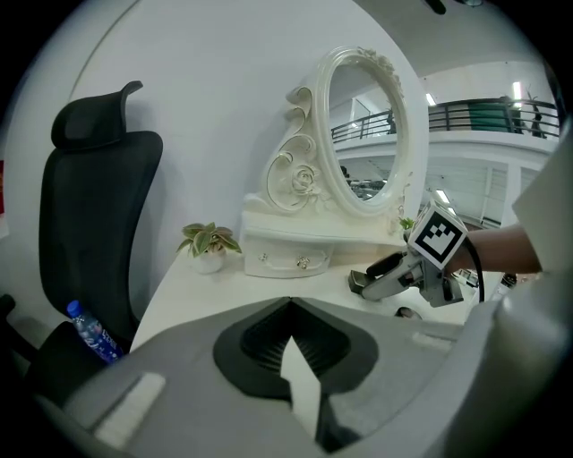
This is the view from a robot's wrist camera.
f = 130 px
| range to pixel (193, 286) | 15.8 cm |
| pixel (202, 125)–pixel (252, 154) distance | 15.8 cm |
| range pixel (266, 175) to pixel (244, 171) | 9.9 cm |
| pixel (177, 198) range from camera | 29.9 cm |
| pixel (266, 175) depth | 27.5 cm |
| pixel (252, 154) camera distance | 32.6 cm |
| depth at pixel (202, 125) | 26.3 cm |
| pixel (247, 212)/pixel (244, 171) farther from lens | Pixel (244, 171) |
